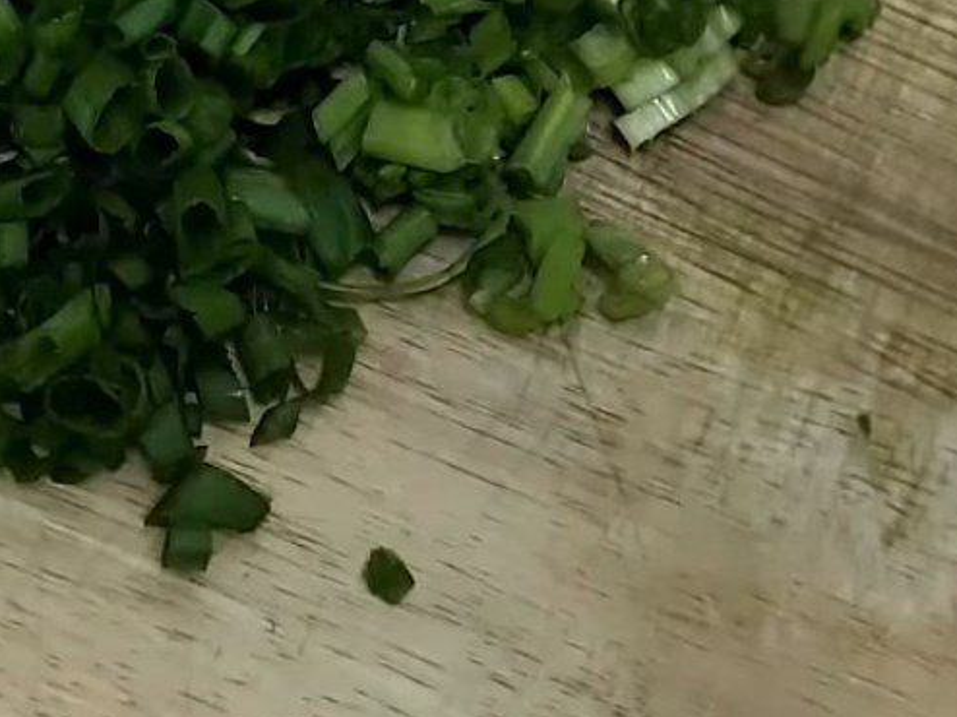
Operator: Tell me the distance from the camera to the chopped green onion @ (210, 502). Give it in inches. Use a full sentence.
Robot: From where the picture was taken, the chopped green onion @ (210, 502) is about 10.9 inches away.
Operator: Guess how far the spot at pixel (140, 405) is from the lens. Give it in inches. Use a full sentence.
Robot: The spot at pixel (140, 405) is at a depth of 10.9 inches.
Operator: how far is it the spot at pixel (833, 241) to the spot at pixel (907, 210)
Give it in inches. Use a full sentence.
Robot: The vector from the spot at pixel (833, 241) to the spot at pixel (907, 210) has a length of 0.3 inches.
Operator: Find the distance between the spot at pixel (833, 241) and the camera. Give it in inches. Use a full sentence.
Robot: From the lens, the spot at pixel (833, 241) is about 11.4 inches away.
